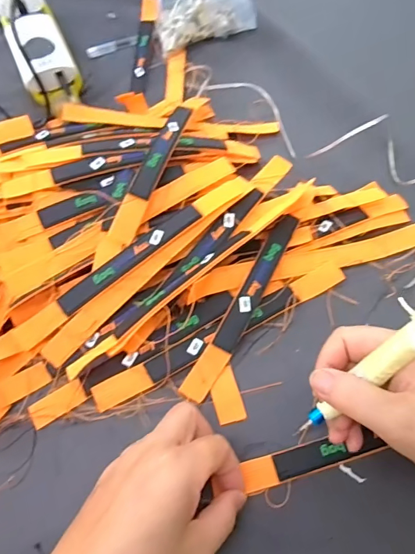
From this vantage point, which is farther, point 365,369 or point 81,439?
point 81,439

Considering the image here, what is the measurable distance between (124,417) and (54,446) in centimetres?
5.3

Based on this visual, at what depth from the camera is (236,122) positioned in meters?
0.462

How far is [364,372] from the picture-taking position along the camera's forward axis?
0.233 metres

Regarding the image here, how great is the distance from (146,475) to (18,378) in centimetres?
16.6

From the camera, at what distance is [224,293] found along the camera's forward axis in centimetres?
35.2

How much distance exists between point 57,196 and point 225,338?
0.660 ft

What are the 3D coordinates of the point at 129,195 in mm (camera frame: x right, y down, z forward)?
(-67, -70, 374)

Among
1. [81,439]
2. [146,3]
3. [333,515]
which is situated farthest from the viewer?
[146,3]

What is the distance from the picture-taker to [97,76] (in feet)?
1.750

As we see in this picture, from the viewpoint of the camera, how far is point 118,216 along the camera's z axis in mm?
363

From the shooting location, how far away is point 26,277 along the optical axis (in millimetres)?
362

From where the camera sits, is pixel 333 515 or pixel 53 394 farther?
pixel 53 394

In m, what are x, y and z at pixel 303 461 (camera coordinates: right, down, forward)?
(0.067, 0.130, 0.276)

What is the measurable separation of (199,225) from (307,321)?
0.121m

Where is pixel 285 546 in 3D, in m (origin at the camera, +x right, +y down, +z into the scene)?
(0.053, 0.185, 0.266)

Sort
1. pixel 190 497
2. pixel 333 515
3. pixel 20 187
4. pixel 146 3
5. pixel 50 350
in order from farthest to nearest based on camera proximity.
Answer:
pixel 146 3 > pixel 20 187 > pixel 50 350 > pixel 333 515 > pixel 190 497

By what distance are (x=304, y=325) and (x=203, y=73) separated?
33.5 cm

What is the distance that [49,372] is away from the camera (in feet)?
1.100

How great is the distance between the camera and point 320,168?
42.5cm

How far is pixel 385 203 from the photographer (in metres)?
0.381

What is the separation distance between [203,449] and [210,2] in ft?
1.606

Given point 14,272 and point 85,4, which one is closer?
point 14,272
